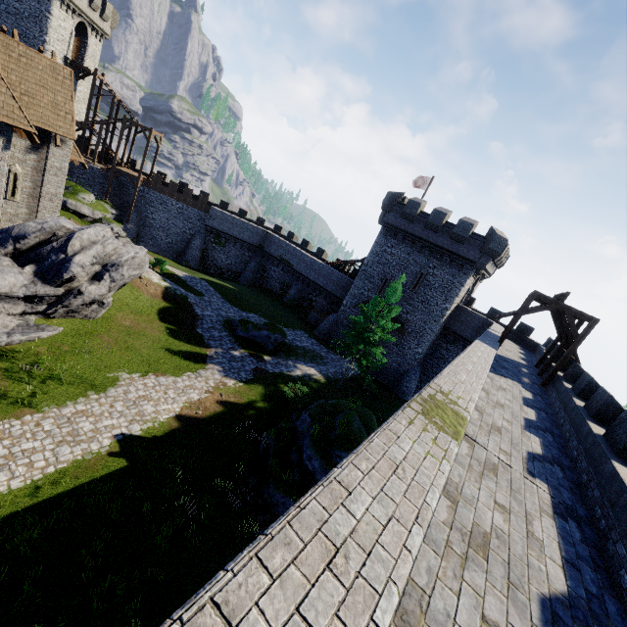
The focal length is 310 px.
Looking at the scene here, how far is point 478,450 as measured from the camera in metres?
7.21

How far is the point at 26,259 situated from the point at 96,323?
15.8ft

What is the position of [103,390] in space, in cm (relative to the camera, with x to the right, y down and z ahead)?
(-1052, 385, 1570)

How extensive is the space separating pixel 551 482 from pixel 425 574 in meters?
5.59

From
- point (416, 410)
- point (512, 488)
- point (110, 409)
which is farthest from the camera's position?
point (110, 409)

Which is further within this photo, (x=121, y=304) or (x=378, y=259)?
(x=378, y=259)

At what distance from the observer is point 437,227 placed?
1114 inches

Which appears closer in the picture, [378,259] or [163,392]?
[163,392]

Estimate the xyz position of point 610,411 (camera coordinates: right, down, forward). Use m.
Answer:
(9.68, 3.20, 10.20)

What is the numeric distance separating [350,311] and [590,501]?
2762cm

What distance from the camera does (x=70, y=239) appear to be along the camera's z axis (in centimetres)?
1605

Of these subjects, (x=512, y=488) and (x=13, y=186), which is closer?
(x=512, y=488)

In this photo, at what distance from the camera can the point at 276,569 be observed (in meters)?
2.12

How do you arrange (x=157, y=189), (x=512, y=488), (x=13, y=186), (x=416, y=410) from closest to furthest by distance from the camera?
(x=416, y=410) < (x=512, y=488) < (x=13, y=186) < (x=157, y=189)

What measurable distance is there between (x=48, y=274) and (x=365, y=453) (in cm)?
1865

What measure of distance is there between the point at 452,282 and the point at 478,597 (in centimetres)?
2771

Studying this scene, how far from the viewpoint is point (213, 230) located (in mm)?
43438

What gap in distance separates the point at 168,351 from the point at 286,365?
9218mm

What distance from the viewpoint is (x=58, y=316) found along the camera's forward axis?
1708cm

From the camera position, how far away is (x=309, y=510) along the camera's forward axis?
2.64 meters

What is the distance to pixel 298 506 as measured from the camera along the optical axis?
2.65 meters

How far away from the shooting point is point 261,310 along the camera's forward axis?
3456cm

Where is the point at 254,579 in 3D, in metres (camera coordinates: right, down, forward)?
(-0.38, 1.71, 2.01)
